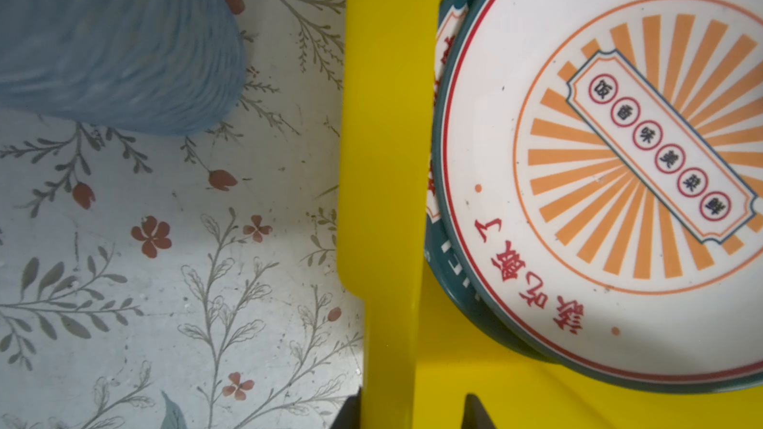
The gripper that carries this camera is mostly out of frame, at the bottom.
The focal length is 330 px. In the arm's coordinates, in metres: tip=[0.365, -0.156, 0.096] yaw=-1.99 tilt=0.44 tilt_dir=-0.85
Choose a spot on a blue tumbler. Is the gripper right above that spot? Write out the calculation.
Blue tumbler: pixel (88, 30)
Going straight down, the gripper lands at: (408, 416)
Offset right in the picture ≈ -0.066 m
Offset up in the picture ≈ 0.089 m
Picture right, in the arm's axes = (cos(yaw), sin(yaw)) = (cos(-1.99), sin(-1.99)) = (-0.407, -0.913)
Picture up, in the arm's axes = (-sin(yaw), cos(yaw)) = (0.913, -0.407)
Move = offset right × picture right + offset up × picture up = -0.066 × (-0.407, -0.913) + 0.089 × (0.913, -0.407) = (0.108, 0.024) m
New position = tip + move = (0.365, -0.156) + (0.108, 0.024) = (0.473, -0.132) m
Length of the move = √(0.108² + 0.024²) = 0.111 m
Lined up (within 0.02 m)? 0.111 ≥ 0.02, so no
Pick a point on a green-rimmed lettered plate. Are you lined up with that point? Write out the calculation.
Green-rimmed lettered plate: pixel (440, 250)
Going straight down, the gripper lands at: (408, 416)
Offset right in the picture ≈ 0.025 m
Offset up in the picture ≈ 0.038 m
Picture right, in the arm's axes = (cos(yaw), sin(yaw)) = (cos(-1.99), sin(-1.99)) = (-0.407, -0.913)
Picture up, in the arm's axes = (-sin(yaw), cos(yaw)) = (0.913, -0.407)
Move = offset right × picture right + offset up × picture up = 0.025 × (-0.407, -0.913) + 0.038 × (0.913, -0.407) = (0.025, -0.038) m
New position = tip + move = (0.365, -0.156) + (0.025, -0.038) = (0.390, -0.194) m
Length of the move = √(0.025² + (-0.038)²) = 0.045 m
Lined up (within 0.02 m)? 0.045 ≥ 0.02, so no
